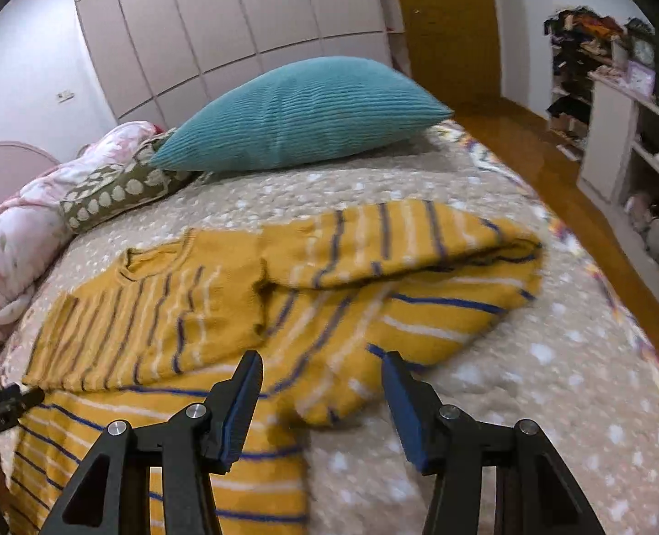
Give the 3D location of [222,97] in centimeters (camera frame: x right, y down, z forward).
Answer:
(-16.6, -27.4, 36.3)

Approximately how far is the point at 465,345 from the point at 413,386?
0.080 m

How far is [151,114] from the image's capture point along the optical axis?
1.618m

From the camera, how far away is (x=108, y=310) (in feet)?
0.799

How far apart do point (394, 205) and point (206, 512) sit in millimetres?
256

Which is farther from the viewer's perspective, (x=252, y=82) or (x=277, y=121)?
(x=252, y=82)

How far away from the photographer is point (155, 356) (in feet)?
0.607

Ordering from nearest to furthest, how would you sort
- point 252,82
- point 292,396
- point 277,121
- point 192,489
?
1. point 192,489
2. point 292,396
3. point 277,121
4. point 252,82

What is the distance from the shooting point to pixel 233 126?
0.330m

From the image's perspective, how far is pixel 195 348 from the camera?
18.9 centimetres

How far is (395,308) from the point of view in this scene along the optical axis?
0.537 ft

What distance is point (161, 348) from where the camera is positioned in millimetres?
192

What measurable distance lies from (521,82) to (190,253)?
115.74 inches

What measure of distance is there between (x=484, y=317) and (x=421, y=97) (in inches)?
10.19

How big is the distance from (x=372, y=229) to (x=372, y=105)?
170 mm

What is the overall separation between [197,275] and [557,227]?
368 mm

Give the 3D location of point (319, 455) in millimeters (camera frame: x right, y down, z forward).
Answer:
(-5, 107, 134)

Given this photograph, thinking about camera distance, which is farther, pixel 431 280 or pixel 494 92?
pixel 494 92

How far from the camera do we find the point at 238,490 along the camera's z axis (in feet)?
0.382

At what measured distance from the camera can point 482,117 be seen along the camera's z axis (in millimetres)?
1947

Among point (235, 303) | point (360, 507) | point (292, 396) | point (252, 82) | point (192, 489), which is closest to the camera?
point (192, 489)

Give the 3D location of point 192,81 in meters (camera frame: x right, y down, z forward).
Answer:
(-0.954, -1.345, 1.503)

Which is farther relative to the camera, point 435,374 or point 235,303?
point 235,303
